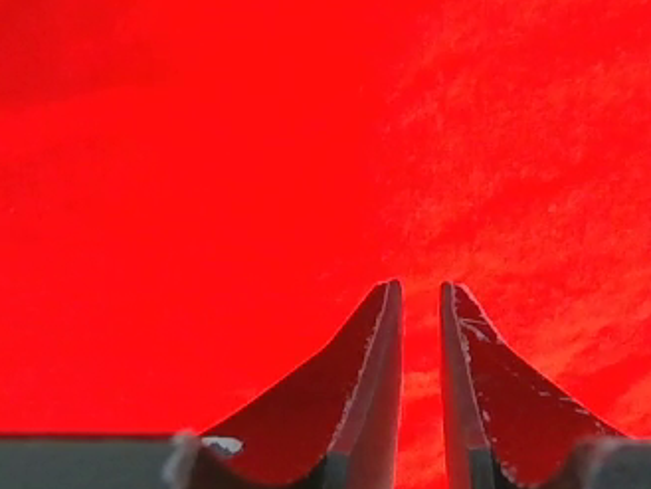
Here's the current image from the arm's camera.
> Is the spot at (517, 236) further back in the scene than the spot at (181, 6)? (yes/no)
Yes
> What's the range from the camera to the spot at (303, 92) in mm?
176
> Given the spot at (408, 254) and the spot at (481, 434), return the one farther from the camera.
spot at (408, 254)
> How far back from the lens is the spot at (301, 381) in mm?
96
> Tell me the distance from the camera to the spot at (283, 410). [mm]
86
